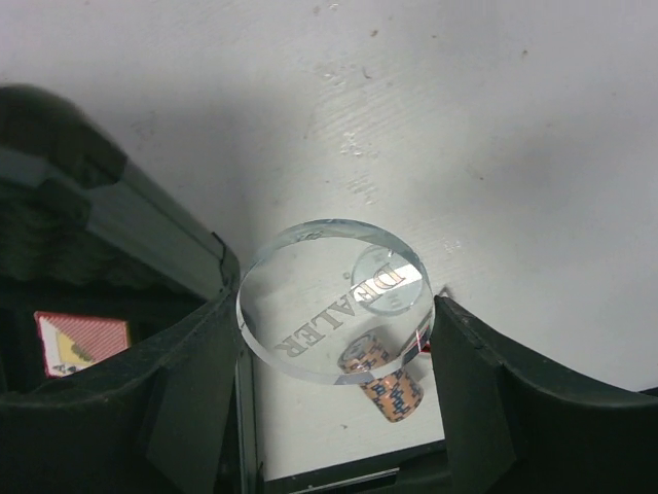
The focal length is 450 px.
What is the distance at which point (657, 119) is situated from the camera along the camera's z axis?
299mm

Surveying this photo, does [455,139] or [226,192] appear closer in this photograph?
[455,139]

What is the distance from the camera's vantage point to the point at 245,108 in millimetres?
354

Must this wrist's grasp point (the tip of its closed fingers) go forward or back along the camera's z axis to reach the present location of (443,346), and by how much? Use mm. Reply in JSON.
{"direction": "back", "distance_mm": 25}

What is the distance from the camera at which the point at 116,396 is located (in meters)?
0.07

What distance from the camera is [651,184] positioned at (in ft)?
1.02

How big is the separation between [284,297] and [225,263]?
0.19 meters

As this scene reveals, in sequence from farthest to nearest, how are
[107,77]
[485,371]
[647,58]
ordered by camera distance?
[107,77]
[647,58]
[485,371]

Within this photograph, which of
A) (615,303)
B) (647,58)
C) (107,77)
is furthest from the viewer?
(107,77)

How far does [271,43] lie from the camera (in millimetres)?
337

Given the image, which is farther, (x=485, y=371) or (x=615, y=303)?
(x=615, y=303)

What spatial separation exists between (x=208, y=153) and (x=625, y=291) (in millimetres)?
347

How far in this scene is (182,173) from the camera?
378 mm

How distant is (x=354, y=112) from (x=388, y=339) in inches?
9.02

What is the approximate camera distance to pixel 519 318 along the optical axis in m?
0.35

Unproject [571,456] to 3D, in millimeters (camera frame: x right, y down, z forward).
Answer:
(31, 27, 56)

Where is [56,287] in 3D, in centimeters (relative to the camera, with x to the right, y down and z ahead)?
(-22.1, 3.3, 36.6)

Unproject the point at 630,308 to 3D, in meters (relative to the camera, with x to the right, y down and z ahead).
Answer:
(0.233, 0.047, 0.335)

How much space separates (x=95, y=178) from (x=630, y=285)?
361 mm

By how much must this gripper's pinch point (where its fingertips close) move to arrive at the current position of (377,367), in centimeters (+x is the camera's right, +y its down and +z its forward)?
(1.6, 2.5, 0.8)

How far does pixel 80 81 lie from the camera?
1.229 ft

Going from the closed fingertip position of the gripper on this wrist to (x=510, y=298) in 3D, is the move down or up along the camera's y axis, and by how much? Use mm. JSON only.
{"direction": "down", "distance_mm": 24}

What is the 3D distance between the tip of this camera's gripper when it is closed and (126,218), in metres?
0.11

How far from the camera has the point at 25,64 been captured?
0.38 m

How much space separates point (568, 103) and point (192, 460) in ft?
1.06

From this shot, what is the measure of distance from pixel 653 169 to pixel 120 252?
0.35m

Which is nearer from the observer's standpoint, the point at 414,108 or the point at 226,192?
the point at 414,108
